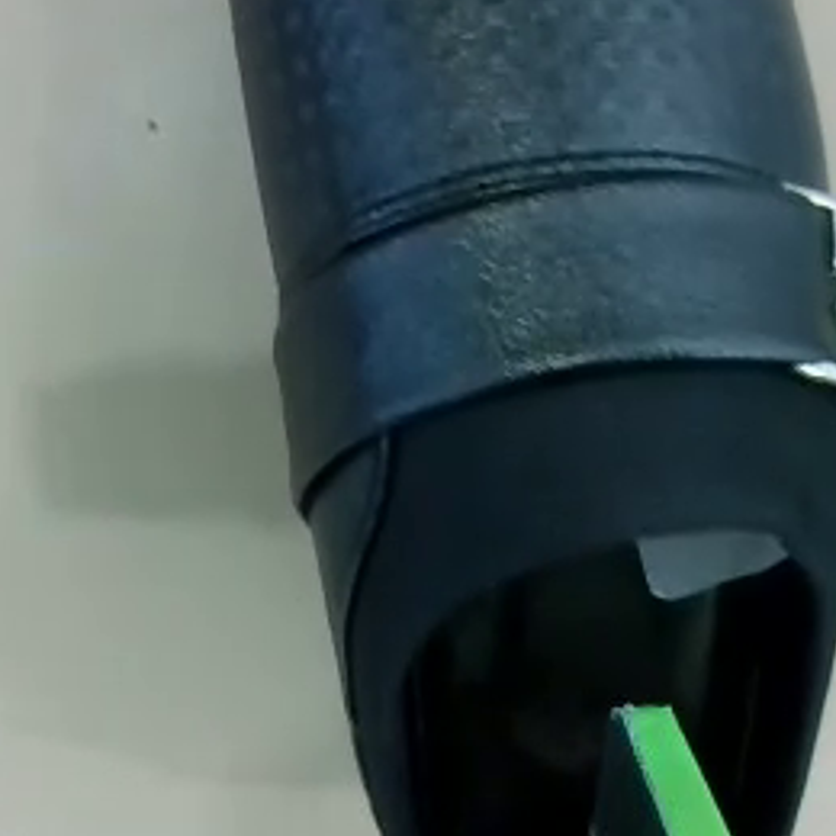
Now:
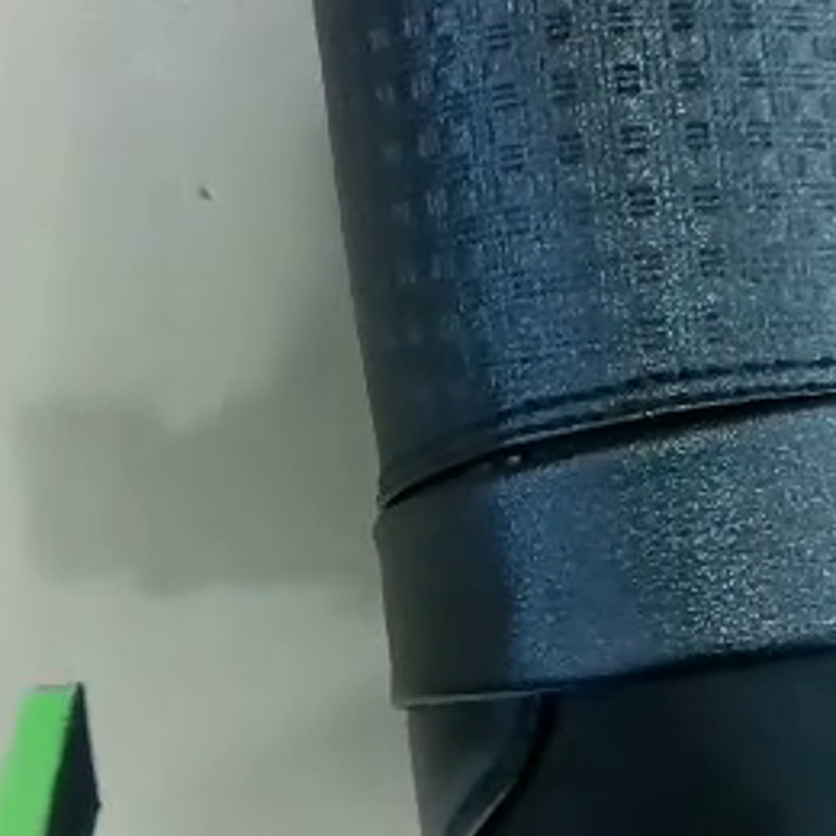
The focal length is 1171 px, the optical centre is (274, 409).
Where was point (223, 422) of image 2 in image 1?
[177, 333]
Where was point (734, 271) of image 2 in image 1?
[526, 89]
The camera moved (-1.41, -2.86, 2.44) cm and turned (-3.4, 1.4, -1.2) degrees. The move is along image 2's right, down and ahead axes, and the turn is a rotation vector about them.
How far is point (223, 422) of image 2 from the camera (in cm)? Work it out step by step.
Match in image 1: (177, 333)
Lens distortion: small
With the camera's turn undone = (177, 333) rotated by (3.4, -1.4, 1.2) degrees = (150, 260)
Disparity in y = 260 - 422 = -162 px
Pixels from centre = 260 - 409 = -149 px
Depth = (focal length × move down - pixels from centre × move ahead) / disparity = (1171 × (-2.86) - (-149) × 2.44) / (-162) = (-3349.06 - (-363.56)) / (-162) = -2985.5 / (-162) = 18.4 cm
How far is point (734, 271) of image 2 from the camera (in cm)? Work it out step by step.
Match in image 1: (526, 89)
Lens distortion: too large to triangulate
Depth ≈ 9.3 cm
